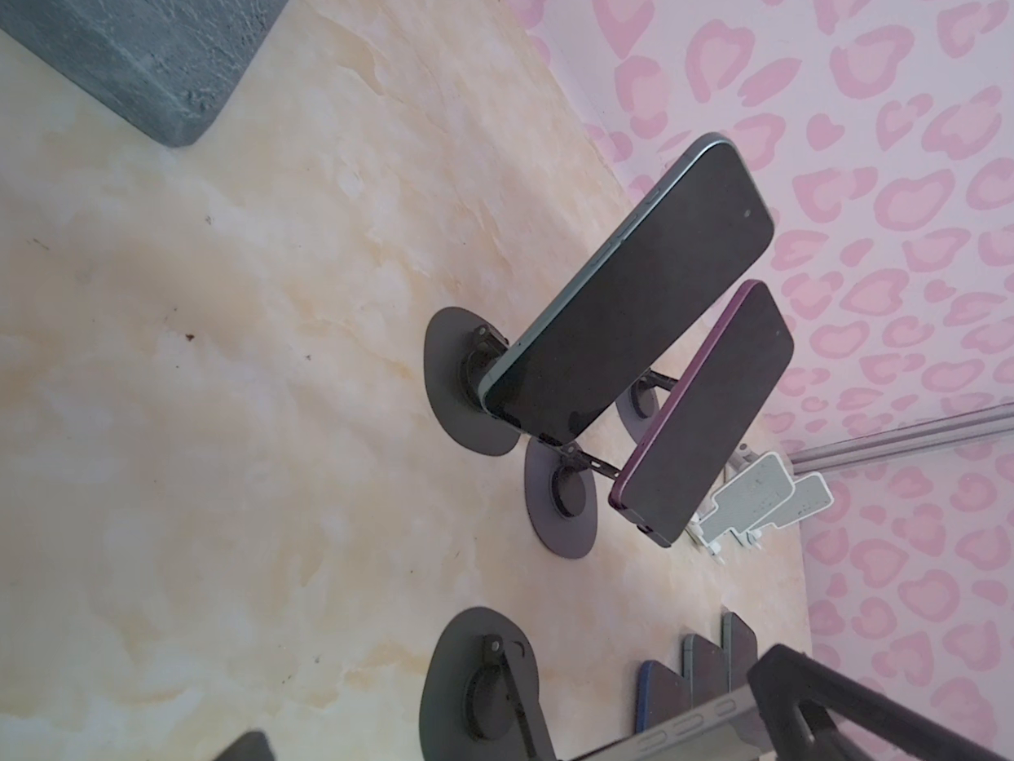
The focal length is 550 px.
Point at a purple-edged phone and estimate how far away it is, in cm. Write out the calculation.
Location: (712, 405)
Endpoints: (636, 523), (776, 307)
Size in pixels = √((776 - 636)² + (523 - 307)²) = 257 px
Real size ≈ 14.6 cm
Depth = focal length · real size / size in pixels = 550 · 14.6 / 257 = 31.2 cm
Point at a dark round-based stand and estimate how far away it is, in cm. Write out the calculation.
Location: (462, 344)
Endpoints: (457, 307), (478, 452)
Size in pixels = √((478 - 457)² + (452 - 307)²) = 147 px
Real size ≈ 8.1 cm
Depth = focal length · real size / size in pixels = 550 · 8.1 / 147 = 30.3 cm
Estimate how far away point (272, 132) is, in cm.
24.9
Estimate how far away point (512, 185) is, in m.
0.405
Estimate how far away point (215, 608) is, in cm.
19.0
